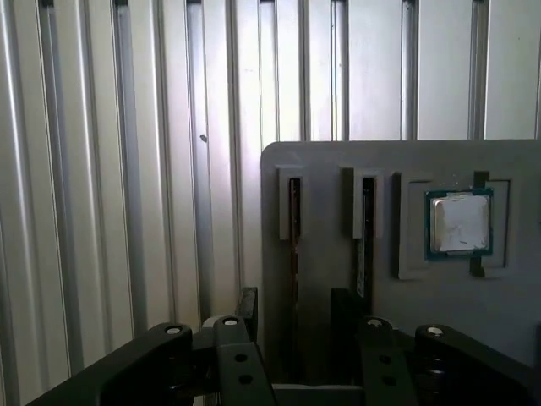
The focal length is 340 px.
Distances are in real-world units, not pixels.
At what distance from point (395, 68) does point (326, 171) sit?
71mm

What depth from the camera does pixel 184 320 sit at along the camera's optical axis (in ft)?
0.651

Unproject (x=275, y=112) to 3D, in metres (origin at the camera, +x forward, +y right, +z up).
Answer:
(0.187, 0.003, 0.053)

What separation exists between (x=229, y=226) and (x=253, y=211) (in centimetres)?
1.6

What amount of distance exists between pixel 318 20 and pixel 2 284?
237 mm

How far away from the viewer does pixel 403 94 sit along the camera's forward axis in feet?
0.615

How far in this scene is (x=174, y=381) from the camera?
10.1cm

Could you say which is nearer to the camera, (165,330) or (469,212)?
(165,330)

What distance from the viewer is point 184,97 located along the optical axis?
186mm

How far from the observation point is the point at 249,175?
19.0cm

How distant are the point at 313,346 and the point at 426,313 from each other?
0.224 ft

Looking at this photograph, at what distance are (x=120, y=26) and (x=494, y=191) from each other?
0.224 meters

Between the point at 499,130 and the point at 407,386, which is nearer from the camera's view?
the point at 407,386

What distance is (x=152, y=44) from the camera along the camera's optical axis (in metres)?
0.183

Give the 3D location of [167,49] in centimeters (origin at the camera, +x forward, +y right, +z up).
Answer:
(18.3, -5.7, 8.7)

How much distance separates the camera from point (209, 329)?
116 millimetres

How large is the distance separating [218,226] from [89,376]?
0.386 feet

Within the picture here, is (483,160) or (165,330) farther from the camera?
(483,160)

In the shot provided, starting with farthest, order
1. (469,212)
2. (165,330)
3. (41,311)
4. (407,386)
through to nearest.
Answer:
(41,311)
(469,212)
(165,330)
(407,386)

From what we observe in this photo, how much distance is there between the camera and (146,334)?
102 mm

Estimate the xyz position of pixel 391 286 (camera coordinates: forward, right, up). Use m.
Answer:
(0.190, 0.069, -0.045)

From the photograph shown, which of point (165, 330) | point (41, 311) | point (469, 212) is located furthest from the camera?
point (41, 311)

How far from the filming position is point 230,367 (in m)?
0.085
